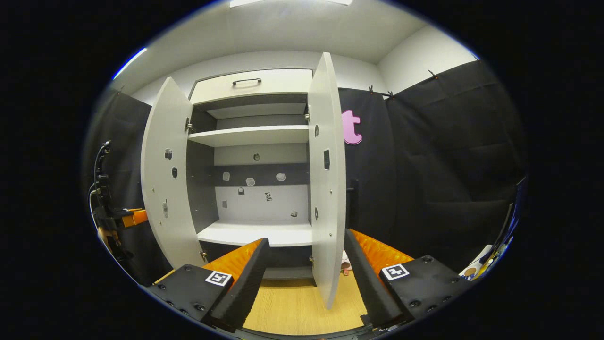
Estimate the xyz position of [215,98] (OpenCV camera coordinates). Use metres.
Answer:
(-0.132, -0.128, 0.173)

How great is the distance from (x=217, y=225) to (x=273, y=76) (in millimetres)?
312

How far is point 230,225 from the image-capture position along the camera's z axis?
0.836 feet

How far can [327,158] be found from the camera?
0.11 m

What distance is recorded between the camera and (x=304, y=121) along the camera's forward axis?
0.30 meters

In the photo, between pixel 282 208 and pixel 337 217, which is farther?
pixel 282 208

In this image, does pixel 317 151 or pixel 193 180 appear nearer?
pixel 317 151

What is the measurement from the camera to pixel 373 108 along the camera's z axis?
0.41 metres

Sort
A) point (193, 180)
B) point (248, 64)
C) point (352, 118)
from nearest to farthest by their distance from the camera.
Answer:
1. point (193, 180)
2. point (352, 118)
3. point (248, 64)

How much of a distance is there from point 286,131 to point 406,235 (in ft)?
1.53

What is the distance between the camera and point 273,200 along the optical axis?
294mm

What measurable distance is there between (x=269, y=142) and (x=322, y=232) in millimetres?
212

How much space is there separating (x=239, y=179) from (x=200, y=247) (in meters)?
0.17

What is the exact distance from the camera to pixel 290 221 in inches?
11.46

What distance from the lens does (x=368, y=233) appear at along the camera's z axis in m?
0.40

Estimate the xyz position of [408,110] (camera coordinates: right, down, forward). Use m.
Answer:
(0.325, -0.222, 0.342)

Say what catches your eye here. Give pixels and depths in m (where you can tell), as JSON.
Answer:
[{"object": "drawer", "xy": [252, 85], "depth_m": 0.179}, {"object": "shoe cabinet", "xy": [255, 141], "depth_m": 0.263}, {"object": "floor", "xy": [292, 306]}, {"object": "white ceiling", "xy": [292, 28]}]

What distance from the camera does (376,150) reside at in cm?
40.3
